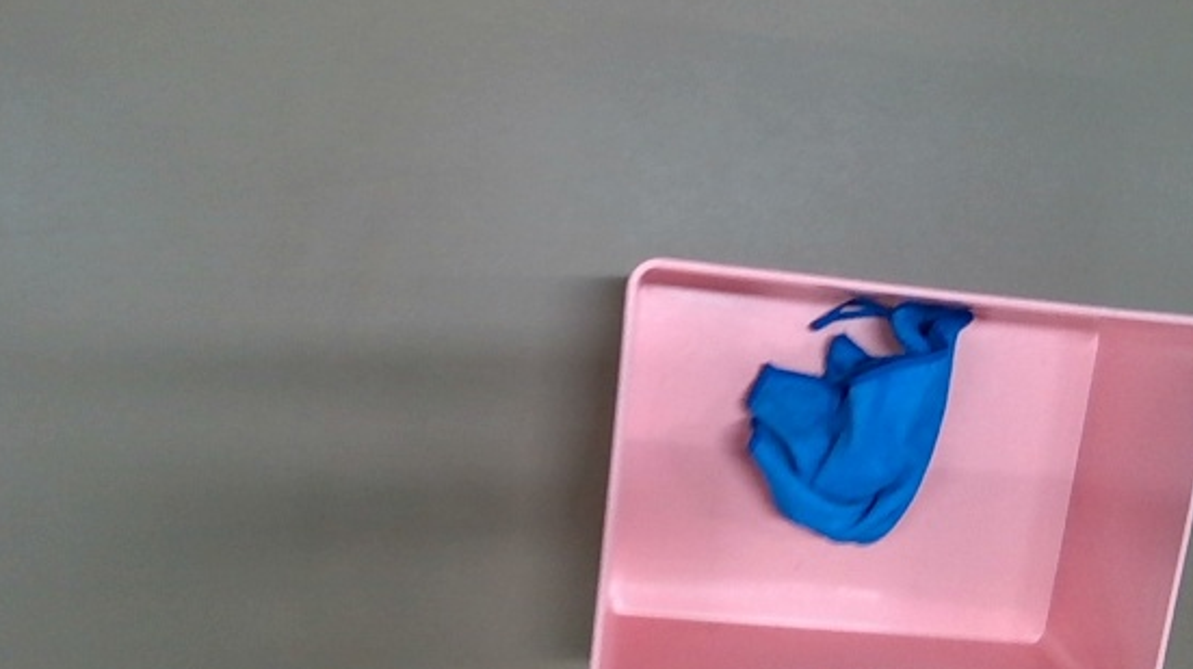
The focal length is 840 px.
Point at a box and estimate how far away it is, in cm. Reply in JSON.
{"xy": [1010, 611], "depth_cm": 56.6}
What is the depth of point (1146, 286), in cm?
53.4
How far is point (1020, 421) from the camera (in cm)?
54.4
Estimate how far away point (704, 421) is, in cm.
53.2
